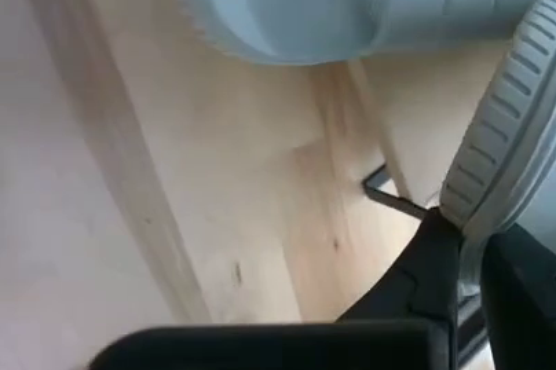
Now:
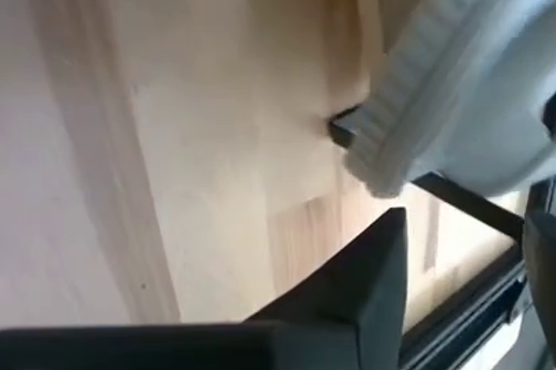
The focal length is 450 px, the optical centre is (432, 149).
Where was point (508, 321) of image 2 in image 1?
hidden
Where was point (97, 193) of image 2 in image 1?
[91, 128]
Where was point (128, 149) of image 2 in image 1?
[114, 89]
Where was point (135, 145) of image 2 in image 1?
[120, 86]
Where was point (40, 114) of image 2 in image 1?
[33, 56]
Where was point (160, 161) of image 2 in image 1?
[144, 101]
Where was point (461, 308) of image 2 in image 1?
hidden
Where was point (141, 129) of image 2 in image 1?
[123, 72]
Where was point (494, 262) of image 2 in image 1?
hidden
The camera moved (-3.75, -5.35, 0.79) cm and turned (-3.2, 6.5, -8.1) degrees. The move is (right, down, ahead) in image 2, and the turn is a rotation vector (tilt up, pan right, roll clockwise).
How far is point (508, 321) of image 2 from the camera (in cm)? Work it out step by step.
In image 1: hidden, so can't triangulate
Depth: about 46.5 cm
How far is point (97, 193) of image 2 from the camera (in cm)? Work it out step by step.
In image 1: (91, 128)
Lens distortion: too large to triangulate
Depth: about 15.3 cm
